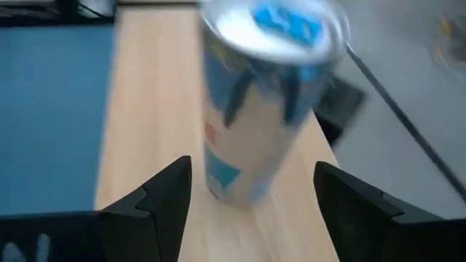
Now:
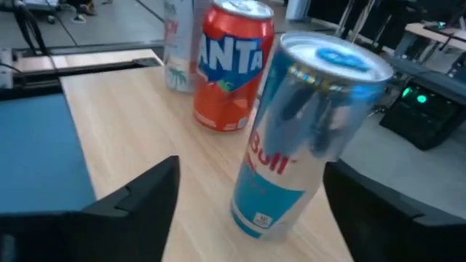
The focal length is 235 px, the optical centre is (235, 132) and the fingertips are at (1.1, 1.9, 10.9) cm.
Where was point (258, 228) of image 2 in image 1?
[217, 192]
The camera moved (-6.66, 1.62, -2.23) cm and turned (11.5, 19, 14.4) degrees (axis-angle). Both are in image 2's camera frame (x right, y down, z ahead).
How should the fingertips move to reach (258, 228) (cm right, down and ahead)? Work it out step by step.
In image 1: (217, 192)
Lens distortion: small
Without the rotation = (217, 192) rotated by (-11.5, -19, -14.4) degrees = (154, 267)
Shift in x = 154 - 258 = -104 px
Pixels from centre = 154 - 235 = -81 px
Depth = (focal length * move right - pixels from centre * move ahead) / shift = (235 * (-6.66) - (-81) * (-2.23)) / (-104) = (-1565.1 - 180.63) / (-104) = -1745.73 / (-104) = 16.8 cm
Right of the camera = (x - centre x) * depth / focal length = (258 - 235) * 16.8 / 235 = 1.6 cm
Down from the camera = (y - centre y) * depth / focal length = (228 - 132) * 16.8 / 235 = 6.9 cm
From the fingertips = (right, down, depth) - fingertips = (1.6, 6.9, 16.8) - (1.1, 1.9, 10.9) = (0.5, 5.0, 5.9) cm
Would closing now pinch that exact spot? no
